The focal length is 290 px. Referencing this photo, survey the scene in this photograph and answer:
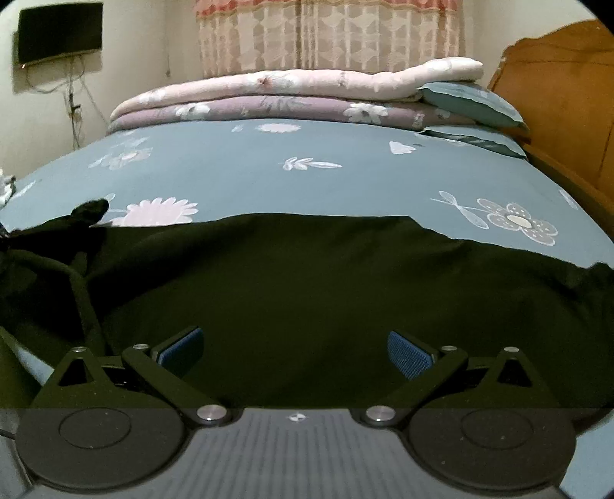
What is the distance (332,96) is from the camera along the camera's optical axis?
3.070ft

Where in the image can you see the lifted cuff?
[89,211]

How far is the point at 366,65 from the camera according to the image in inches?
72.84

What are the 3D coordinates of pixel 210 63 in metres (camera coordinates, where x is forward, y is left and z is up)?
(2.138, 0.827, 1.896)

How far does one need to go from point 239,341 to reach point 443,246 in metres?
0.22

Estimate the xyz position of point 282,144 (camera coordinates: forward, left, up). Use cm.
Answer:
(64.0, 3.5, 28.3)

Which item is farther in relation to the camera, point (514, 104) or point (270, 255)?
point (514, 104)

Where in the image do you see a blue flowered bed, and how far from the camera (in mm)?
[268,180], 454 mm

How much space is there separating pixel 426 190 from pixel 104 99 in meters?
2.21

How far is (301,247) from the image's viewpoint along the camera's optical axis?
27.9cm

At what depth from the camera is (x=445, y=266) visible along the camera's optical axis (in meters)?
0.25

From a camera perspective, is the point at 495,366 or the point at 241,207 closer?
the point at 495,366

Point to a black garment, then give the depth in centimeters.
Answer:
[307, 291], 23.5 centimeters

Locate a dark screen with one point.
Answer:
[59,32]

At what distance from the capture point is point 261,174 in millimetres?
480

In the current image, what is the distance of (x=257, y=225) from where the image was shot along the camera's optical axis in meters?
0.30

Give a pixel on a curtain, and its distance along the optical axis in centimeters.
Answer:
(326, 34), 176.2 centimeters

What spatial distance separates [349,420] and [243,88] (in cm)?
123.4

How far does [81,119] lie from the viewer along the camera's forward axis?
135.2 cm

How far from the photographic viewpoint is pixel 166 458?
0.04 metres

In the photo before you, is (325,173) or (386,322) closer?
(386,322)

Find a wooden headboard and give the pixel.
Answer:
(556, 96)

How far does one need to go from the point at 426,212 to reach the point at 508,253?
14.0cm
